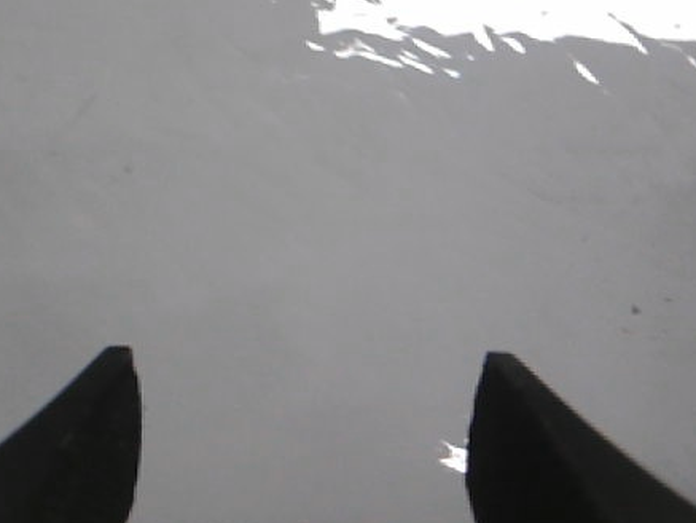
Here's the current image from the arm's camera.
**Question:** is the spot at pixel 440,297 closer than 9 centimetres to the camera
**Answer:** no

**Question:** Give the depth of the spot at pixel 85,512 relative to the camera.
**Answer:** The spot at pixel 85,512 sits about 8.8 centimetres away.

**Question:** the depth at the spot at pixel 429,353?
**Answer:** 21.1 centimetres.

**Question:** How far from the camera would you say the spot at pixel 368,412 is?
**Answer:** 20.8 centimetres, roughly.

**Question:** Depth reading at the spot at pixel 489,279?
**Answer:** I'd say 21.4 centimetres.

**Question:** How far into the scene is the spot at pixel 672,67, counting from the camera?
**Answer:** Looks like 22.5 centimetres.

